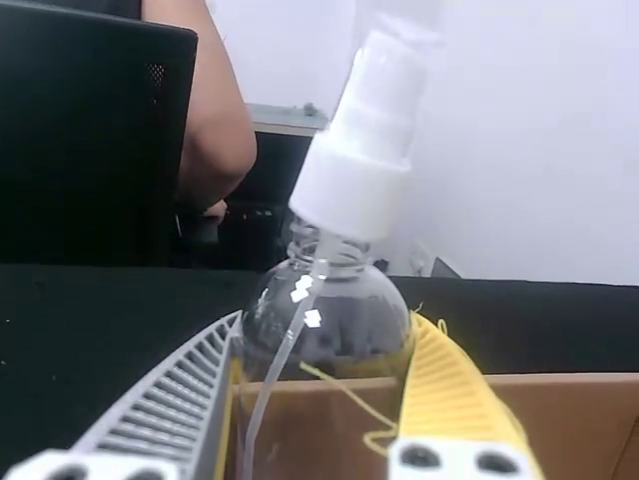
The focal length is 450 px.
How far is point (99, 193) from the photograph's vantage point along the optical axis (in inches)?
19.00

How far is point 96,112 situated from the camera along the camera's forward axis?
1.471 ft

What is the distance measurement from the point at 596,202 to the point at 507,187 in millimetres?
205

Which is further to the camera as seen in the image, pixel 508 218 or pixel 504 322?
pixel 508 218

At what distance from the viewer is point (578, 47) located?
726 mm

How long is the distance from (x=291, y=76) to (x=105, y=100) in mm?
1206

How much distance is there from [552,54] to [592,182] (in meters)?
0.242

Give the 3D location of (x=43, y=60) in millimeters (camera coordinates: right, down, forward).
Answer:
(-244, -159, 419)

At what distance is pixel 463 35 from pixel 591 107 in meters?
0.421

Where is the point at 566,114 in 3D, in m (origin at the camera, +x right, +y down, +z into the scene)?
(0.423, -0.195, 0.747)

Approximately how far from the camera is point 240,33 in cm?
152.8

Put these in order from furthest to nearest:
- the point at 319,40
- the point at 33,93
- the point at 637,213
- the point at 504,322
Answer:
the point at 319,40, the point at 637,213, the point at 33,93, the point at 504,322

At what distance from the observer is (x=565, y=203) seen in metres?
0.745

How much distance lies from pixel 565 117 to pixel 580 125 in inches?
1.44

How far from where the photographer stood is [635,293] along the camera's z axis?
14.52 inches

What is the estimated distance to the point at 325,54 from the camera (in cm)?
155.0

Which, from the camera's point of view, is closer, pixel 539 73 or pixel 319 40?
pixel 539 73

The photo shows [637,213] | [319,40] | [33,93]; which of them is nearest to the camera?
[33,93]

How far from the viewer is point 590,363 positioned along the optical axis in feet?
0.885

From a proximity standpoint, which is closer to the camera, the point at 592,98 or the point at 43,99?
the point at 43,99

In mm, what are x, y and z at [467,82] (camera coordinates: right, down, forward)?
(354, -336, 1012)

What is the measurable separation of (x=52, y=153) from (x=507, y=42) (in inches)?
32.65

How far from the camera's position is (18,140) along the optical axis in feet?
1.452
